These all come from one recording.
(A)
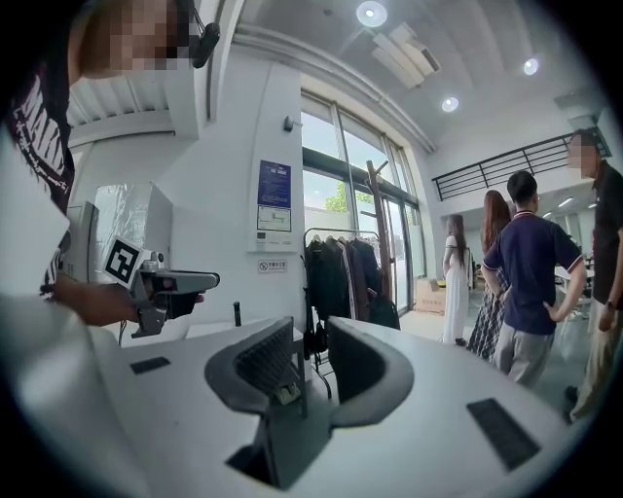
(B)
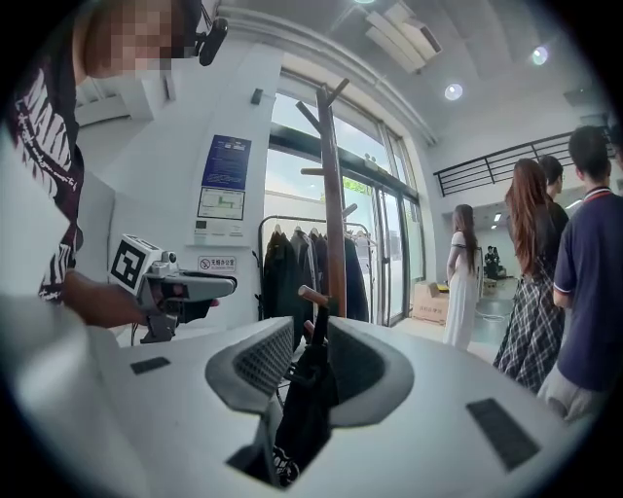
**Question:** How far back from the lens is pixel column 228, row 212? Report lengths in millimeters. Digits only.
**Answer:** 877

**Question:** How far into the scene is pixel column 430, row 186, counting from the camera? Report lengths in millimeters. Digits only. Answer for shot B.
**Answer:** 2963

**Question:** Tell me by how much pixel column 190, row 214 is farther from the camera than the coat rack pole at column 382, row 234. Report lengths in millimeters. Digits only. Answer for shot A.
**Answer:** 291

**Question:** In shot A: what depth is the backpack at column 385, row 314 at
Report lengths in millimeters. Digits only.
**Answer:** 538

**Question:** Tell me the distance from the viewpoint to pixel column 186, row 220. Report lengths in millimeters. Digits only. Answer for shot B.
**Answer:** 753

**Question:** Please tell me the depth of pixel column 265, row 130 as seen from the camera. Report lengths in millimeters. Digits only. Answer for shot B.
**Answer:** 1031

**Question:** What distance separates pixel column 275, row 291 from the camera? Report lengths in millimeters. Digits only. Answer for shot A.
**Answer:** 1173

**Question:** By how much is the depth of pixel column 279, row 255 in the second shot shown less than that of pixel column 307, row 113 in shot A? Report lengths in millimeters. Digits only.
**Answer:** 1181

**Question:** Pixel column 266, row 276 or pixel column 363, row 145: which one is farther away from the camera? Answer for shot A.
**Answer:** pixel column 363, row 145

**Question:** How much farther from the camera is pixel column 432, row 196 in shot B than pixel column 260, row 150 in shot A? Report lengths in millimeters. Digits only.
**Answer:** 1769

